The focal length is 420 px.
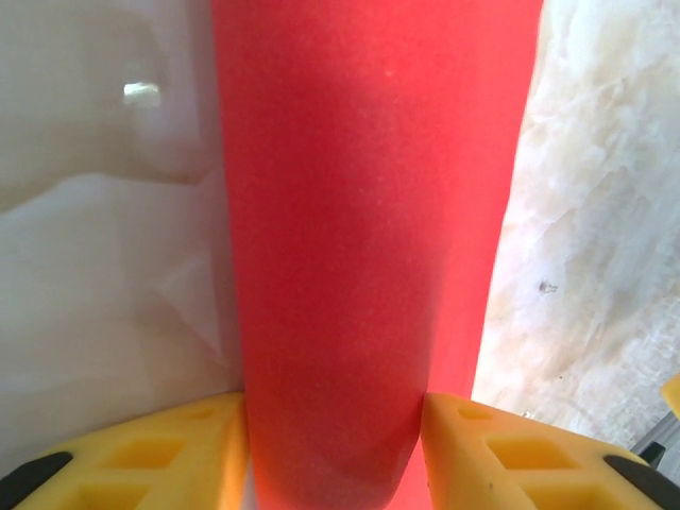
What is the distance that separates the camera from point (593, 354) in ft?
0.71

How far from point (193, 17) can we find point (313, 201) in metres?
0.03

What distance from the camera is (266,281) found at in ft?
0.27

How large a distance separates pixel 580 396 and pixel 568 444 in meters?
0.20

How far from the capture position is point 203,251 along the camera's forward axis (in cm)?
7.4

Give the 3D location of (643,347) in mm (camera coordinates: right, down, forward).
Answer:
(202, 58, 269)

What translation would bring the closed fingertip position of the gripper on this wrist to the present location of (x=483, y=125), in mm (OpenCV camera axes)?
(37, -67, 10)

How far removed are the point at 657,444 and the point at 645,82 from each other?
17.09 inches

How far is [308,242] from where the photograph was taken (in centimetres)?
7.8

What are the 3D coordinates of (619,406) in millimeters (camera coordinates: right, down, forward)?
(200, 103, 289)

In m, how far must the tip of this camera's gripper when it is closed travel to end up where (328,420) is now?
0.003

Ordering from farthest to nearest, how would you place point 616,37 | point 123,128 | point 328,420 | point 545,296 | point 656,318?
point 656,318 > point 545,296 > point 616,37 > point 328,420 > point 123,128

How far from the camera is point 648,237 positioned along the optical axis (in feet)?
0.66

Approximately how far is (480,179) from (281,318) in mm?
64

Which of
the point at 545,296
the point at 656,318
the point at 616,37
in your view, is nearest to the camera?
the point at 616,37

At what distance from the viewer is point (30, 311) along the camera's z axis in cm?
6.2

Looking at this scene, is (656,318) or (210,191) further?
(656,318)

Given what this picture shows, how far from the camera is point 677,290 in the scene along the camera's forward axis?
0.871ft

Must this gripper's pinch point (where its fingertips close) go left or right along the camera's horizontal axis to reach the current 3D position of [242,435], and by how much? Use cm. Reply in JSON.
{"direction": "left", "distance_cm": 2.0}

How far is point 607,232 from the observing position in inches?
6.73

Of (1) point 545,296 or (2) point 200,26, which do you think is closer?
(2) point 200,26

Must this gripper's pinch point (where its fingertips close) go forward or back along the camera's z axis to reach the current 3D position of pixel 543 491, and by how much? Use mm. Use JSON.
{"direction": "back", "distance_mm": 36}

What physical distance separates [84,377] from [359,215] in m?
0.06

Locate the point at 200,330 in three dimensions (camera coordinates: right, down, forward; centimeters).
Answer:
(-2.5, 1.4, 8.0)

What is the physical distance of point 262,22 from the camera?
6.2 centimetres

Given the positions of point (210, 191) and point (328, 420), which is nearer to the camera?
point (210, 191)

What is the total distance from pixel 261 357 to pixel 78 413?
35 millimetres
